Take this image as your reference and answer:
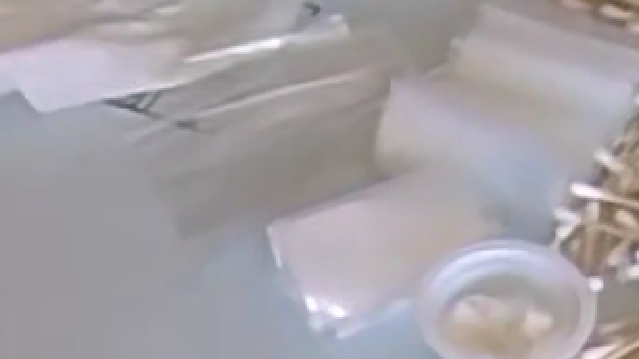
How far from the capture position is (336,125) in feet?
1.73

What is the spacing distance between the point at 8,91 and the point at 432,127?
0.550 feet

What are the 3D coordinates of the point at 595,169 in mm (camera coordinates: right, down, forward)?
(98, -3, 498)

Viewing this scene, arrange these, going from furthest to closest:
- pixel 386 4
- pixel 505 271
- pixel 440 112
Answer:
pixel 386 4
pixel 440 112
pixel 505 271

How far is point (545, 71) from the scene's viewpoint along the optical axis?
1.743 feet

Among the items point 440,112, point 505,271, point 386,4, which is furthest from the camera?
point 386,4

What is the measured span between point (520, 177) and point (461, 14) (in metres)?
0.09

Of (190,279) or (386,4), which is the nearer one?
(190,279)

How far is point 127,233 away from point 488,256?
0.14 m

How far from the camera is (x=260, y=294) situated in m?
0.48

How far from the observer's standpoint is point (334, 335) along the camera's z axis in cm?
46.1

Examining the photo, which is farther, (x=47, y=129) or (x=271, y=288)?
(x=47, y=129)

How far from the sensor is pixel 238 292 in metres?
0.48

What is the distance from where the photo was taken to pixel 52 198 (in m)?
0.53

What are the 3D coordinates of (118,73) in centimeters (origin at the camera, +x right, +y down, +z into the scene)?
(-7.8, -4.1, 54.9)

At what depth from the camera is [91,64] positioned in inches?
21.56

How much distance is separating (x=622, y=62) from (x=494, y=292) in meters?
0.13

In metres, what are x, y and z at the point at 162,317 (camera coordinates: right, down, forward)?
(-0.054, 0.047, 0.489)

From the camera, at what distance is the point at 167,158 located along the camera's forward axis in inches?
21.15

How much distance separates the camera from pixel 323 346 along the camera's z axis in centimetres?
46.0

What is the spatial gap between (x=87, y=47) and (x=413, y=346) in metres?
0.18

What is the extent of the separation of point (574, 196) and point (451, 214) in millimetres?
46

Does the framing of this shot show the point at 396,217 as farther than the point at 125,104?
No
